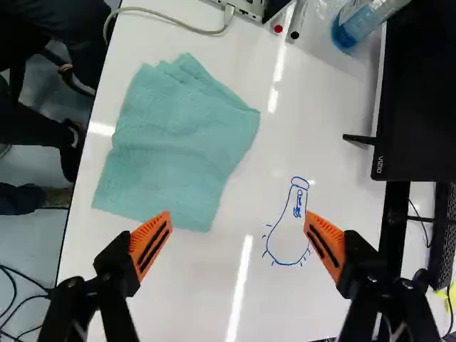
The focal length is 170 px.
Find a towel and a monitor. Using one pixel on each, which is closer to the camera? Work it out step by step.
Towel: at (178, 142), depth ~ 24.2 cm
Monitor: at (420, 92), depth ~ 27.7 cm
Compare the depths: 24.2 < 27.7
Closer: towel
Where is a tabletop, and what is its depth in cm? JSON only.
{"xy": [206, 284], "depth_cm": 27.4}
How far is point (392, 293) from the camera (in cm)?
9.7
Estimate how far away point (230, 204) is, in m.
0.288
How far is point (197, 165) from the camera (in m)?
0.253
